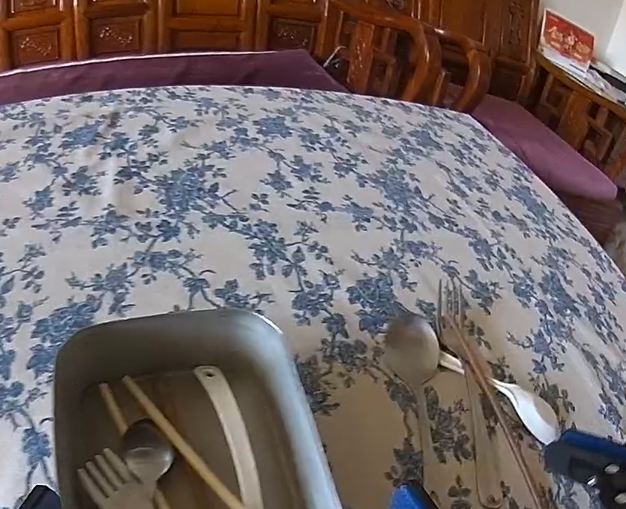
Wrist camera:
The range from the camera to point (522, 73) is 1523 millimeters.
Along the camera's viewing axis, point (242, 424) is 229 millimeters out.
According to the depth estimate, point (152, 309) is 307 millimeters from the camera.
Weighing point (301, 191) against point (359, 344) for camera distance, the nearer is point (359, 344).
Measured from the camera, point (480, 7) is 1367 millimeters away.
